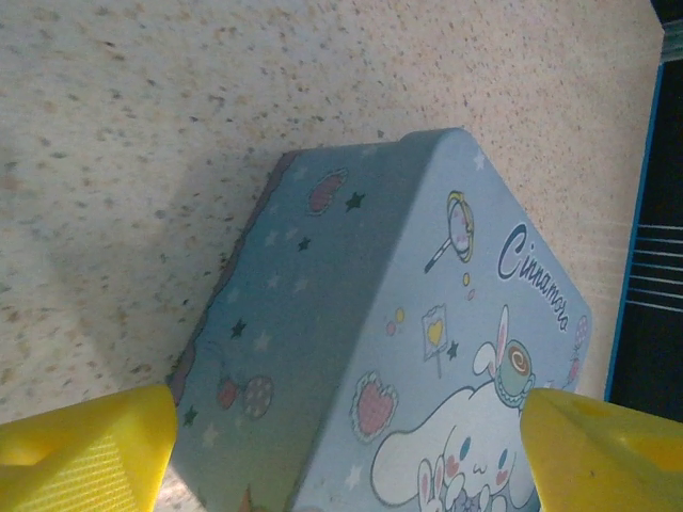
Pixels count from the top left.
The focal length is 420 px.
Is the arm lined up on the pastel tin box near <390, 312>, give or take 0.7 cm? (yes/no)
No
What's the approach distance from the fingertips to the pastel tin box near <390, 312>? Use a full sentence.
The fingertips would come level with the pastel tin box near <390, 312> after a forward move of 0.016 m.
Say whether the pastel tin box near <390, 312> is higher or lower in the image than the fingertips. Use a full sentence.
The pastel tin box near <390, 312> is higher in the image.
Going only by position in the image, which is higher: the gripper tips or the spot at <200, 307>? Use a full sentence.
The spot at <200, 307> is higher in the image.
